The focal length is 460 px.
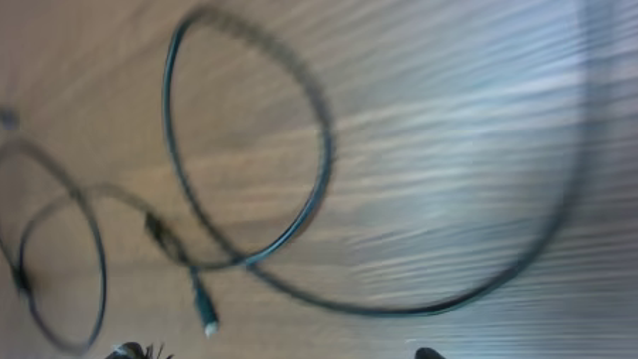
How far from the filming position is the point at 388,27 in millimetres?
265

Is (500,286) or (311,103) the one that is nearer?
(500,286)

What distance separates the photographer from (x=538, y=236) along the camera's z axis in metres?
0.245

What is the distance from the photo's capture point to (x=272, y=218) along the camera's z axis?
0.316m

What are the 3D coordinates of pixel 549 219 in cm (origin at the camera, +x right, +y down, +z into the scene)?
(11.7, 2.1, 24.2)

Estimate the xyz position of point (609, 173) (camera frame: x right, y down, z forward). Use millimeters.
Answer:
(138, -3, 228)

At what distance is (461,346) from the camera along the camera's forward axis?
0.270 meters

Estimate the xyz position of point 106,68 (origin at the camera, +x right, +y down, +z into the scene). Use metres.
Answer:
(-0.174, -0.091, 0.367)

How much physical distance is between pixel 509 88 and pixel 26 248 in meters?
0.473

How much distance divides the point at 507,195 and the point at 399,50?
9.9cm

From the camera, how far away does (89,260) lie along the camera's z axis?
412mm

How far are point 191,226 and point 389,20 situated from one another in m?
0.206

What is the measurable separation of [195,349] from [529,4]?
13.06 inches

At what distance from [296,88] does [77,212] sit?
25.6 centimetres

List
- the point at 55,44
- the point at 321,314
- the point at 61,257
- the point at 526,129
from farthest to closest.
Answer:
the point at 61,257, the point at 55,44, the point at 321,314, the point at 526,129

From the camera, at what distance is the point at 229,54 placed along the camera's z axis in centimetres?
31.3

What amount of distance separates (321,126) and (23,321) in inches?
16.75

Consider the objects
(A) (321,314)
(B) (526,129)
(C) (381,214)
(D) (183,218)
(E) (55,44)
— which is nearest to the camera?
(B) (526,129)

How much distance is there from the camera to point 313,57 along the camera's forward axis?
11.30 inches

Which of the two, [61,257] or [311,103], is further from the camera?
[61,257]

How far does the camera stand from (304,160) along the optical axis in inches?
11.77

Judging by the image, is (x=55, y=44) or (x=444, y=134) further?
(x=55, y=44)

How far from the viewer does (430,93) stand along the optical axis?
25.9 centimetres
